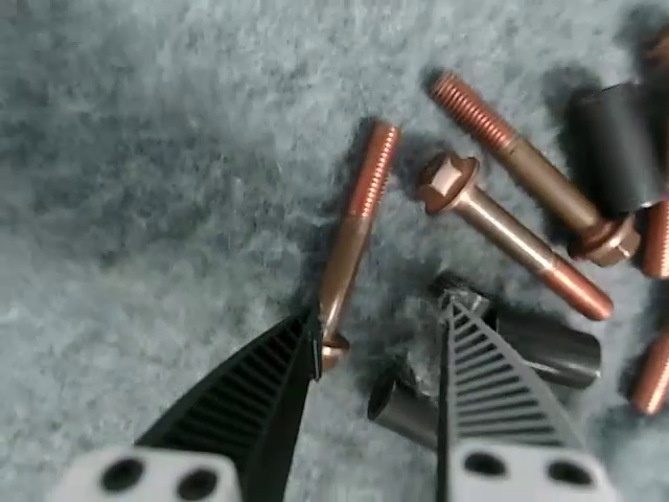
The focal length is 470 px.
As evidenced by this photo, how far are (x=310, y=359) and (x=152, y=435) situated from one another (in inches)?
1.87

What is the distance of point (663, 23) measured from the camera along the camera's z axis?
13.9 cm

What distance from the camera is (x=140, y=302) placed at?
14.9 cm

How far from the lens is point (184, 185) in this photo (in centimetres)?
14.3

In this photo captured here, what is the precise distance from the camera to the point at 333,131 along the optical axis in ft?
0.464

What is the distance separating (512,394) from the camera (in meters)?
0.089

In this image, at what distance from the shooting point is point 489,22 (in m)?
0.138

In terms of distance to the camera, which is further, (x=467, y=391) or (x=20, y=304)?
(x=20, y=304)

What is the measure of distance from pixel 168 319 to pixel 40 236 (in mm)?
46

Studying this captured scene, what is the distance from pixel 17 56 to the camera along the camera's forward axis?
5.36 inches

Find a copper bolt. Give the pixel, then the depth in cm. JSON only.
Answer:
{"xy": [352, 235], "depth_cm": 13.9}

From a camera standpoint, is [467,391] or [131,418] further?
[131,418]

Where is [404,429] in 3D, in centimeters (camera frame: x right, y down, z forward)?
(2.1, 5.4, 14.4)

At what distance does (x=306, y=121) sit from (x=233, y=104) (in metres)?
0.022

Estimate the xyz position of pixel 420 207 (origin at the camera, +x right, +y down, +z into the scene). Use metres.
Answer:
(0.026, -0.014, 0.145)

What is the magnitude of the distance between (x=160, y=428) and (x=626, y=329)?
0.143 metres

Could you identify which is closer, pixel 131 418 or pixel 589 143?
pixel 589 143

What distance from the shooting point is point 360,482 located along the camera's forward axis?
16.1 cm
